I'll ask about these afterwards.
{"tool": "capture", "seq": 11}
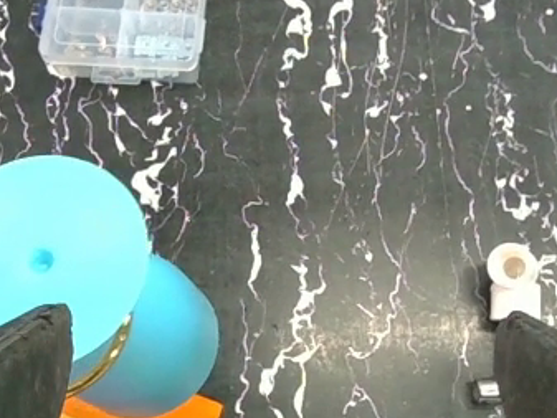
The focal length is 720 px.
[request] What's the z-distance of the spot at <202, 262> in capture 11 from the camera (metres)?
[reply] 0.592 m
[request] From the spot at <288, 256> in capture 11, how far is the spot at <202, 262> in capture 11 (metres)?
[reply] 0.071 m
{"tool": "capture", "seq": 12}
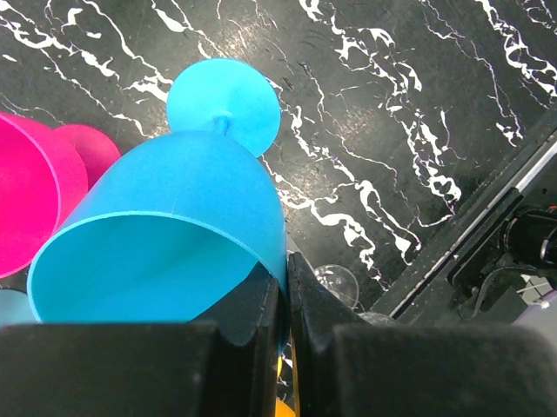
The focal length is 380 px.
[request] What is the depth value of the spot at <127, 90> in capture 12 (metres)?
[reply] 0.332 m
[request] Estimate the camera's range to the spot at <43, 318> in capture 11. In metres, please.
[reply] 0.136 m
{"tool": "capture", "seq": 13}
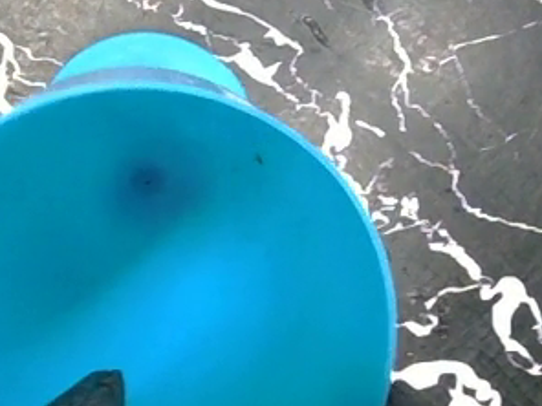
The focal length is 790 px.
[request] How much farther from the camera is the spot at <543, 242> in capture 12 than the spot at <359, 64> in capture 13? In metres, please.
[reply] 0.064 m
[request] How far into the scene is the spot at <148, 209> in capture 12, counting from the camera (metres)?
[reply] 0.097 m
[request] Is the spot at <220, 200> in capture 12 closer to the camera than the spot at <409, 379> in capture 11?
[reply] Yes
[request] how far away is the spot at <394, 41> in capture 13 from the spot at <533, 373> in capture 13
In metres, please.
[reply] 0.150 m
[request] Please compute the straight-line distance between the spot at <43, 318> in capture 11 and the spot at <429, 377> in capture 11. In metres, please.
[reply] 0.465 m
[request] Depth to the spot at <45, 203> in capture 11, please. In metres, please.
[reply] 0.247 m
